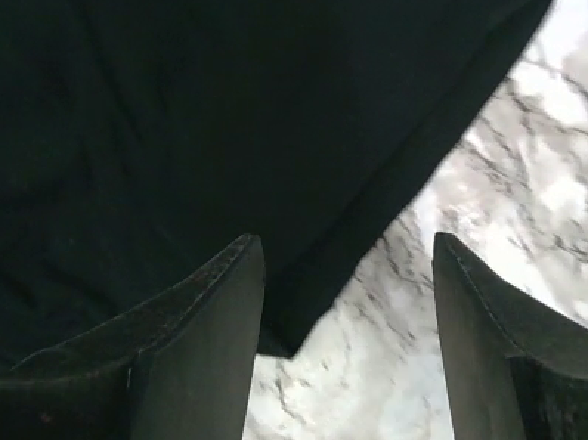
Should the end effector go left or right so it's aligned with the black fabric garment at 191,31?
left
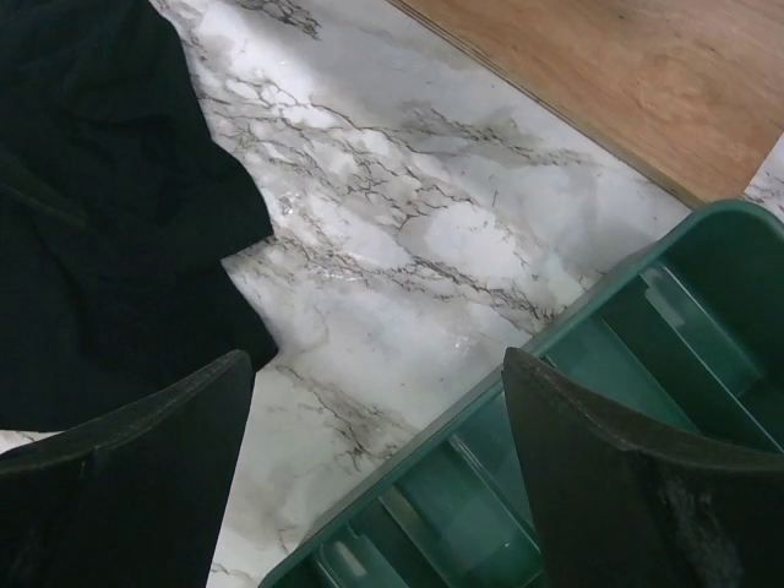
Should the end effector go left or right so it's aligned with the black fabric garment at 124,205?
left
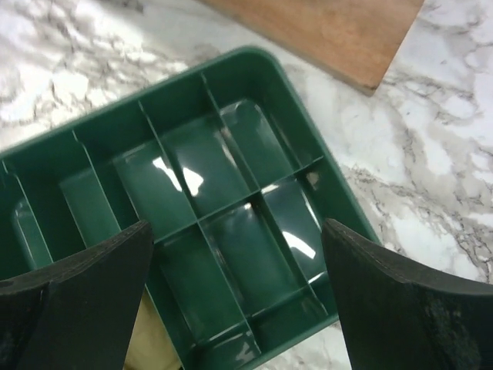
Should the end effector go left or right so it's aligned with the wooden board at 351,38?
right
